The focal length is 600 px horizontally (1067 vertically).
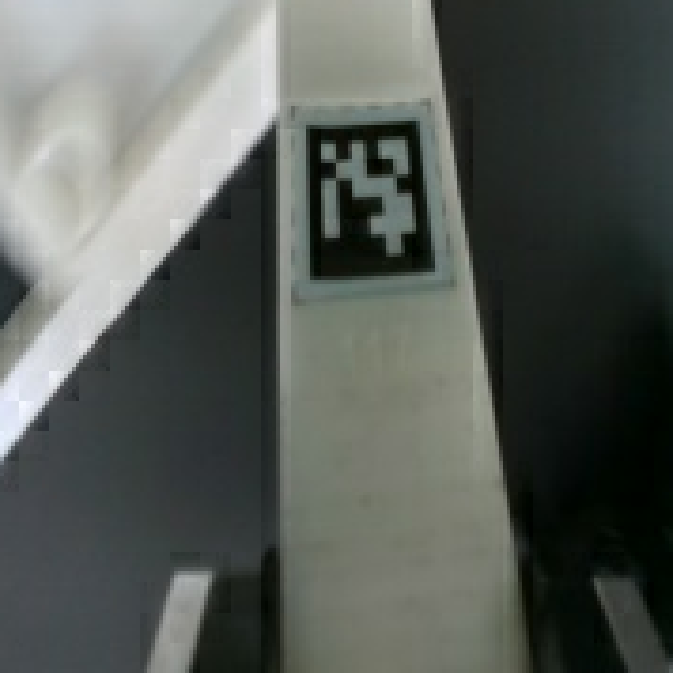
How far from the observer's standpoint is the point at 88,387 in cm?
36.6

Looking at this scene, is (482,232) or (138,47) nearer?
(138,47)

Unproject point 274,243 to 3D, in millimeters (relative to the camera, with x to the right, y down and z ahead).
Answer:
(-37, -31, 355)

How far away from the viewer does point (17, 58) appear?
278mm

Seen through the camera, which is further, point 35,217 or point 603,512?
point 603,512

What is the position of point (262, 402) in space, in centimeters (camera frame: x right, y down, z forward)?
(-5.0, 2.5, 40.6)

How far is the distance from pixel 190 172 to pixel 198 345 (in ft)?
0.324

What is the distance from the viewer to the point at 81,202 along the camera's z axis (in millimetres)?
294

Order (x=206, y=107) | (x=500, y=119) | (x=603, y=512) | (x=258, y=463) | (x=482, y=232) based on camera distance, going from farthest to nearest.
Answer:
(x=603, y=512), (x=258, y=463), (x=482, y=232), (x=500, y=119), (x=206, y=107)

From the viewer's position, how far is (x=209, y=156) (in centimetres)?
28.7

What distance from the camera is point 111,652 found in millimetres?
474

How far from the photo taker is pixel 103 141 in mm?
302

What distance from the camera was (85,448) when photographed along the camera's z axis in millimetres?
384

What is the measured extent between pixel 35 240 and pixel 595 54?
0.312 meters

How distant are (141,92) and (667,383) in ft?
1.467

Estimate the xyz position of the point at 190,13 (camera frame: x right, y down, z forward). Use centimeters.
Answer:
(-6.9, -8.7, 28.5)

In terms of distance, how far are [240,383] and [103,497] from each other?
10.1 cm

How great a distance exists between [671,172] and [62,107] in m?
0.380

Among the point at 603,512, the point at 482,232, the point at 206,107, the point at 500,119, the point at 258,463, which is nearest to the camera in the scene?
the point at 206,107

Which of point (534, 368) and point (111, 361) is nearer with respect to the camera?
point (111, 361)

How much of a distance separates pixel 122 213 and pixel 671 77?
13.00 inches

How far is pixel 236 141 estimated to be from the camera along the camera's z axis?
0.287m

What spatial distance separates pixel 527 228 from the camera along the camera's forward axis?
39.6 cm
